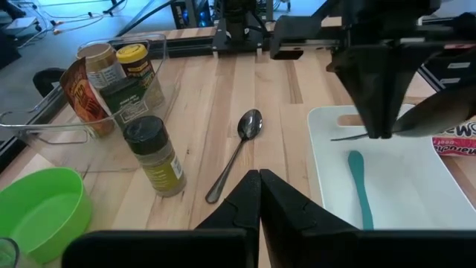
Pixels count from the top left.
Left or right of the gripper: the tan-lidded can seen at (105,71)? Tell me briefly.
From what I can see, left.
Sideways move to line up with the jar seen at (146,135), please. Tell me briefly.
About 111mm left, I think.
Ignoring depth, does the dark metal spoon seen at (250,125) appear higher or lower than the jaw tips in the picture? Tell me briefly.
The dark metal spoon seen at (250,125) is higher in the picture.
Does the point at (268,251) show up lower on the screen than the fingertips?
Yes.
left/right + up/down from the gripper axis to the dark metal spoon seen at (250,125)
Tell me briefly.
The gripper should go 6mm right and 58mm down.
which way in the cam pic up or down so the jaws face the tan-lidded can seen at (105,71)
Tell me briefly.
Go up.
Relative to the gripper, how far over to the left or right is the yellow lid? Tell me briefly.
It's 186mm left.
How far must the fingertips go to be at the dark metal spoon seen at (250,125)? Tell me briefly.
Looks like 274mm.
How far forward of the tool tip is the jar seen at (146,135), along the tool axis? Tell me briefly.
147mm in the pointing direction.
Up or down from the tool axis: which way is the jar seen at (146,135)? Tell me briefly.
Move the gripper down.
